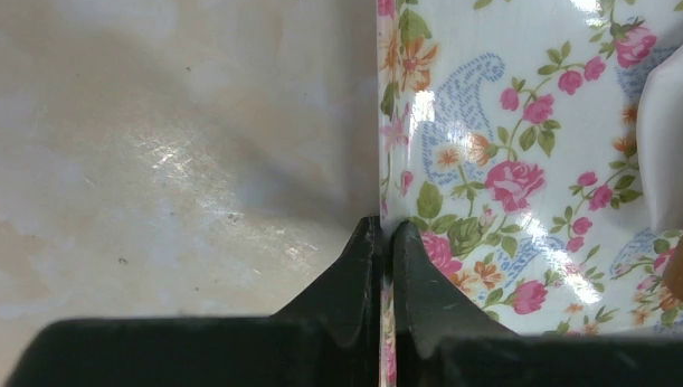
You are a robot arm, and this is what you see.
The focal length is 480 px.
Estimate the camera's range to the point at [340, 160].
Roughly 5.4 inches from the viewpoint.

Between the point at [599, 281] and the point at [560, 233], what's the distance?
Roughly 1.2 inches in a straight line.

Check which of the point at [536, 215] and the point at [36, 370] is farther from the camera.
the point at [536, 215]

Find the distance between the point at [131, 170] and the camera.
Somewhere near 5.2 inches.

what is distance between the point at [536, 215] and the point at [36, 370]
Somewhere around 5.7 inches.

